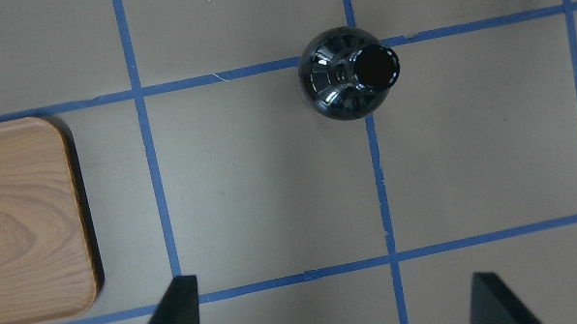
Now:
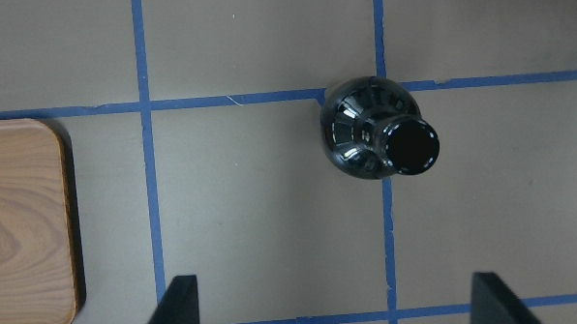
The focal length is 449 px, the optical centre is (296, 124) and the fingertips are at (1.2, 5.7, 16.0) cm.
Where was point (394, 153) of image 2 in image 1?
[362, 75]
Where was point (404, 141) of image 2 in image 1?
[368, 64]
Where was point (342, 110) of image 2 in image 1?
[317, 61]
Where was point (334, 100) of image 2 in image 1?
[308, 53]
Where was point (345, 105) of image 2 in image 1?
[319, 56]
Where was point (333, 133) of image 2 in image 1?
[312, 83]
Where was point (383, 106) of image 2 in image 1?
[352, 47]
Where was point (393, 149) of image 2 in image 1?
[360, 72]
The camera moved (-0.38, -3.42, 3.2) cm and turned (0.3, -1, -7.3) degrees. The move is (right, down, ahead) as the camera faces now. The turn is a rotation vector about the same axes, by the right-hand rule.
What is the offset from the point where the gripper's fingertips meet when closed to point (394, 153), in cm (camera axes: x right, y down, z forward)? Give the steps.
Same point in image 1: (362, 75)
Lens distortion: small
With the camera's turn undone = (362, 75) rotated by (-0.3, 1, 7.3) degrees = (376, 87)
Disparity in y = 87 - 153 = -66 px
Pixels from centre = 87 - 124 = -37 px
Depth = (focal length * move down - pixels from centre * move ahead) / disparity = (449 * (-3.42) - (-37) * 3.2) / (-66) = (-1535.58 - (-118.4)) / (-66) = -1417.18 / (-66) = 21.5 cm
Right of the camera = (x - centre x) * depth / focal length = (394 - 296) * 21.5 / 449 = 4.7 cm
Down from the camera = (y - centre y) * depth / focal length = (153 - 124) * 21.5 / 449 = 1.4 cm
Offset = (right, down, depth) - fingertips = (4.7, 1.4, 21.5) - (1.2, 5.7, 16.0) = (3.5, -4.3, 5.5) cm
Would the fingertips close on that exact spot? no
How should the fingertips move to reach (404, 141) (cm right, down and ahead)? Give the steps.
Same point in image 1: (368, 64)
Lens distortion: small
With the camera's turn undone = (368, 64) rotated by (-0.3, 1, 7.3) degrees = (383, 76)
Disparity in y = 76 - 141 = -65 px
Pixels from centre = 76 - 124 = -48 px
Depth = (focal length * move down - pixels from centre * move ahead) / disparity = (449 * (-3.42) - (-48) * 3.2) / (-65) = (-1535.58 - (-153.6)) / (-65) = -1381.98 / (-65) = 21.3 cm
Right of the camera = (x - centre x) * depth / focal length = (404 - 296) * 21.3 / 449 = 5.1 cm
Down from the camera = (y - centre y) * depth / focal length = (141 - 124) * 21.3 / 449 = 0.8 cm
Offset = (right, down, depth) - fingertips = (5.1, 0.8, 21.3) - (1.2, 5.7, 16.0) = (3.9, -4.9, 5.3) cm
Would the fingertips close on that exact spot? no
